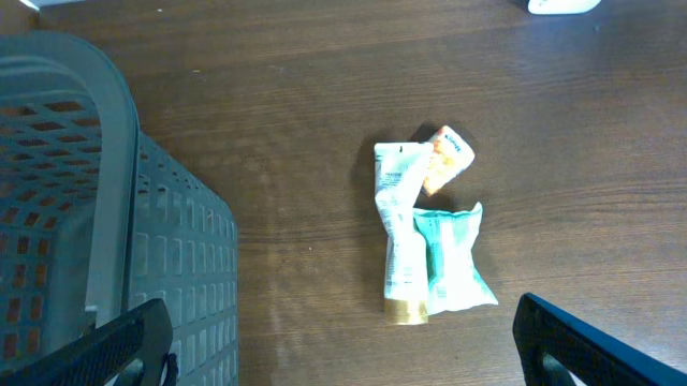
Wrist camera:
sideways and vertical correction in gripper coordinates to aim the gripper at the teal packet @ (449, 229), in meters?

0.115m right, 0.133m down

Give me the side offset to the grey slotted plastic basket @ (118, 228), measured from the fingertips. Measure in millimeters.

107mm left

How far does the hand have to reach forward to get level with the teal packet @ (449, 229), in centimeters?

25.6cm

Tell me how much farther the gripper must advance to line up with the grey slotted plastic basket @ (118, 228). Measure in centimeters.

6.9cm

